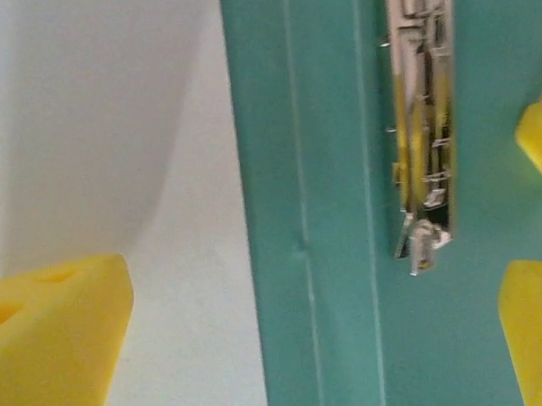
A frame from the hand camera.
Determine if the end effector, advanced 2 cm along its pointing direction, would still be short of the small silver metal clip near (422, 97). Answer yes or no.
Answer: yes
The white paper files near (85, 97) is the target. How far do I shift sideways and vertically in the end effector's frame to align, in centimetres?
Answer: left by 4.6 cm and up by 3.7 cm
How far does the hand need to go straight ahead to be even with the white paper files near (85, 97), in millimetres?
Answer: 12 mm
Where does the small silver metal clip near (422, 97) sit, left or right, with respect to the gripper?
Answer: right
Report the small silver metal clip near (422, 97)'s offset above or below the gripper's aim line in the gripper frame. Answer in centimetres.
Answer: up by 2.2 cm
